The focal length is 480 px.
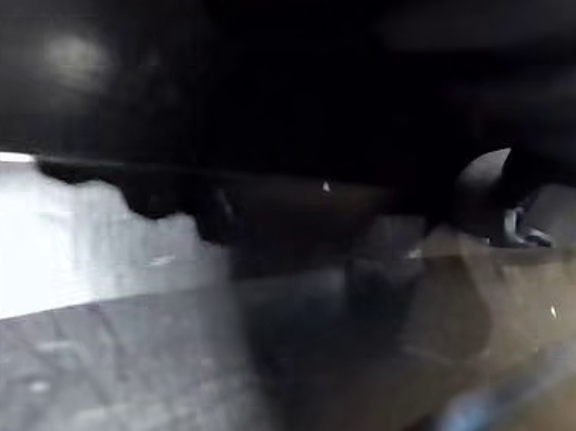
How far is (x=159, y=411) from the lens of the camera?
74mm

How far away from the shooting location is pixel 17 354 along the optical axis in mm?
72

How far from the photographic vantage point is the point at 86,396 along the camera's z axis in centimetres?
7.1

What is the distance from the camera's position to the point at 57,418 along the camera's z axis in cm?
6.7
